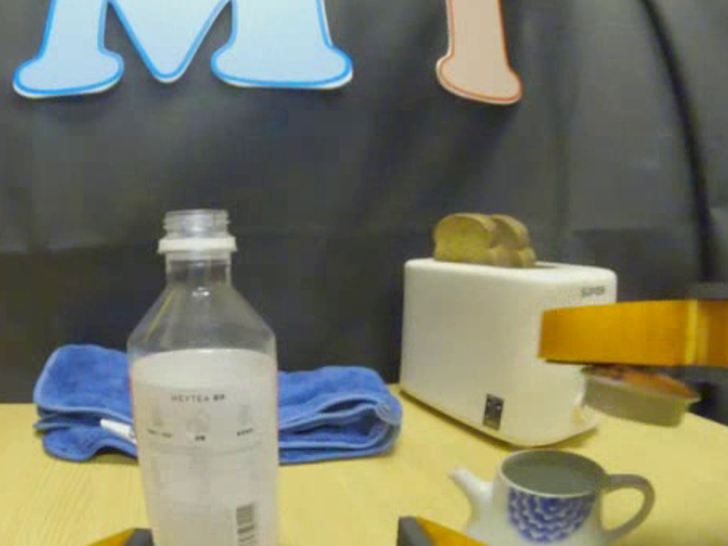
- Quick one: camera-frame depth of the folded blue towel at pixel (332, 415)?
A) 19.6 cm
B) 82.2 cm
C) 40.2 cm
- C)
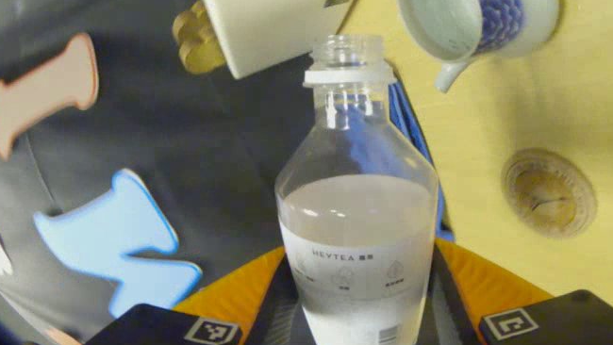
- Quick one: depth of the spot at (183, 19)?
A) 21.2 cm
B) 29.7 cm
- B)
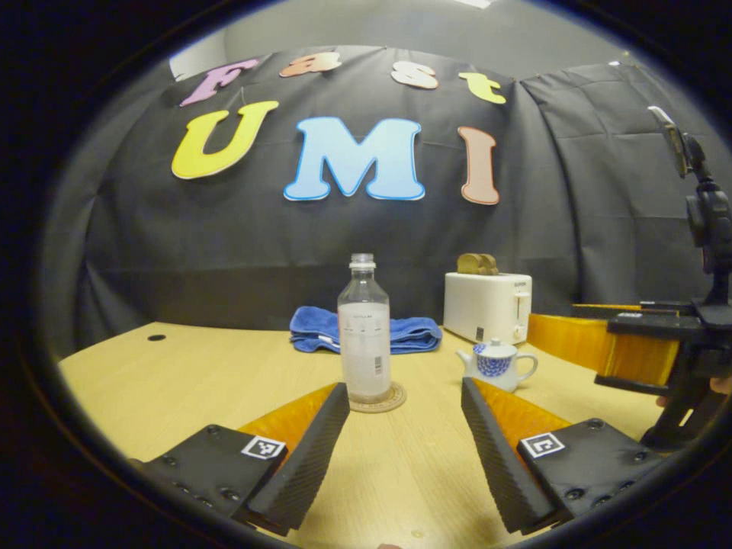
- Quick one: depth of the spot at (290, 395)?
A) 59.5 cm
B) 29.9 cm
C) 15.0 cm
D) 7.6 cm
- B)
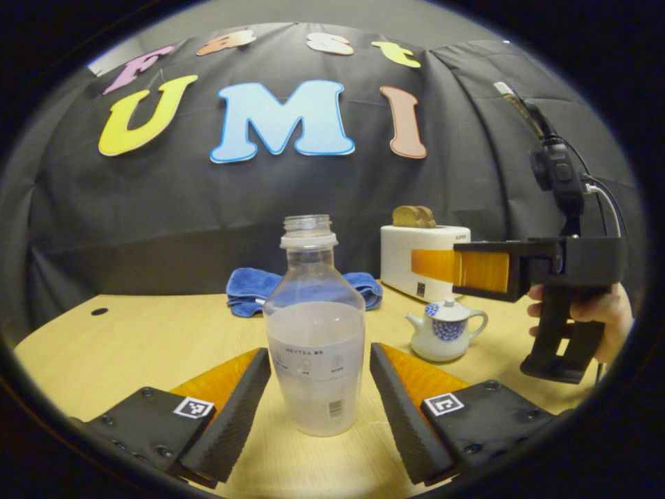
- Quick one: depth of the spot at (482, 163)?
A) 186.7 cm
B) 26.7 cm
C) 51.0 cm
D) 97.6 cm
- C)
